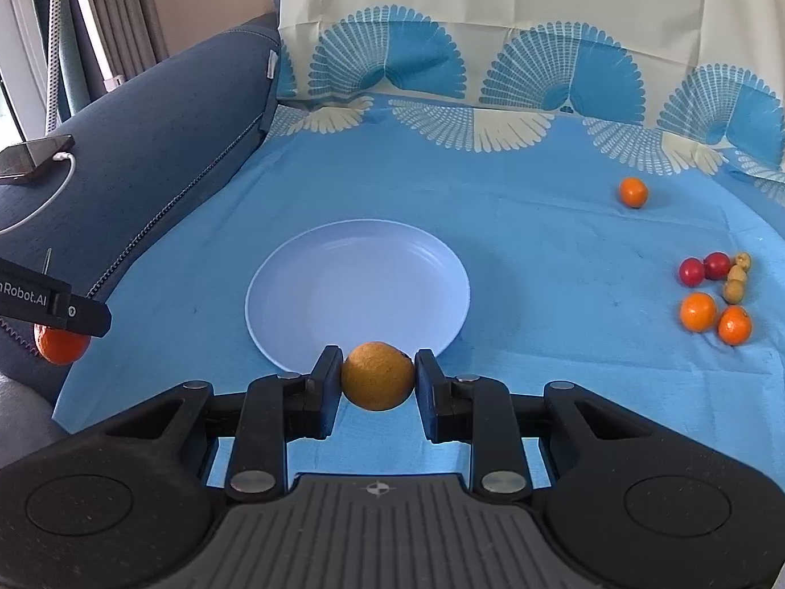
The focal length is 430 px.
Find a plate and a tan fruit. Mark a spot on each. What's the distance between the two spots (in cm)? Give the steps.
Plate: at (344, 283), depth: about 39.8 cm
Tan fruit: at (376, 376), depth: about 12.2 cm
Gap across the image: about 3.4 cm
Depth gap = 39.8 - 12.2 = 27.6 cm
Total distance = sqrt(gap across the image^2 + depth gap^2) = sqrt(3.4^2 + 27.6^2) = 27.8 cm
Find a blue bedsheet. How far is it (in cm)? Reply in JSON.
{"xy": [575, 286], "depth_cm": 37.7}
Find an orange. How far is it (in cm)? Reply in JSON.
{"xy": [698, 309], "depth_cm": 30.9}
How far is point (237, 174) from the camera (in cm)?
59.5
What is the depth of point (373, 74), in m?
0.642
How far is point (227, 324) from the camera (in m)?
0.374
